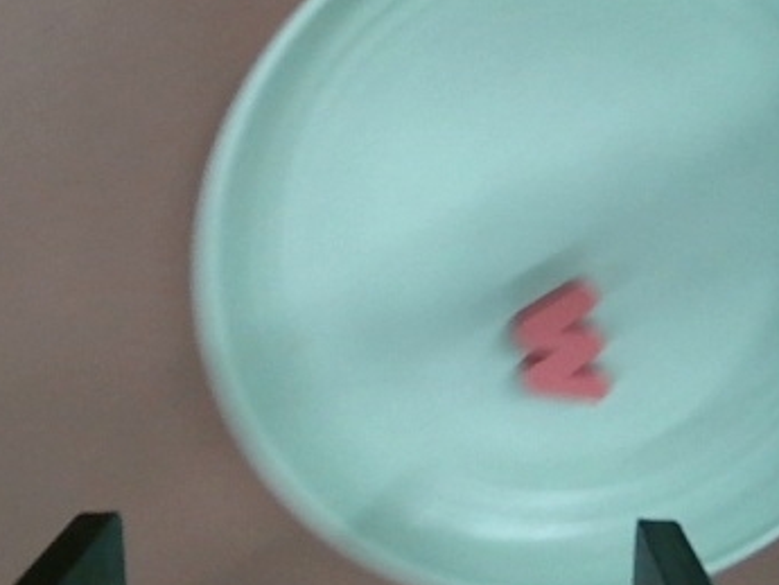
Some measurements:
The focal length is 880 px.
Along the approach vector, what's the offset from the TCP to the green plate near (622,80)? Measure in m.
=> 0.077 m
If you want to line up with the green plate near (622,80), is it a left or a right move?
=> right
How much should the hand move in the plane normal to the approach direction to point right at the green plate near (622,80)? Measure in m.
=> right 0.059 m; up 0.088 m
